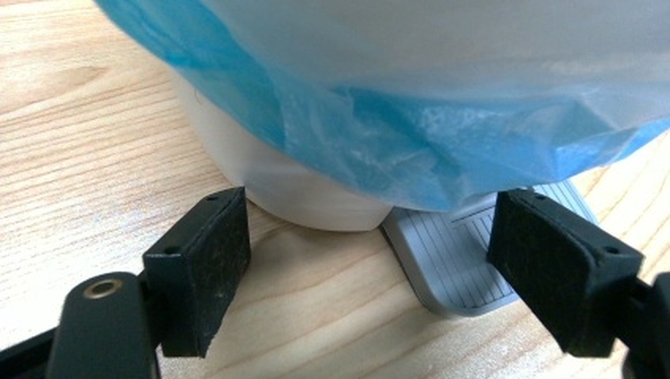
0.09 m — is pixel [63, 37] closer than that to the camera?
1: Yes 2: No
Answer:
2: No
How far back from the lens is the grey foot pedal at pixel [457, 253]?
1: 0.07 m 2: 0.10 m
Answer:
2: 0.10 m
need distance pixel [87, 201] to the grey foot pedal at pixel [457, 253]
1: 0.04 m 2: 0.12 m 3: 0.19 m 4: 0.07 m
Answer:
2: 0.12 m
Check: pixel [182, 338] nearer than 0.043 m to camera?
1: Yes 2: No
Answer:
2: No
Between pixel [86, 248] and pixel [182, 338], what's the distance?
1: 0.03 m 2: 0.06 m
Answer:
2: 0.06 m
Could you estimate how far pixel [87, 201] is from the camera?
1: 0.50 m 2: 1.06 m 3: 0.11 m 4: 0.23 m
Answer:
3: 0.11 m
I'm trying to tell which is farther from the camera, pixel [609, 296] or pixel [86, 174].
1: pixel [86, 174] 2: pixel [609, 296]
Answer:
1: pixel [86, 174]
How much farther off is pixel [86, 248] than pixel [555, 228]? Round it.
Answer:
0.03 m
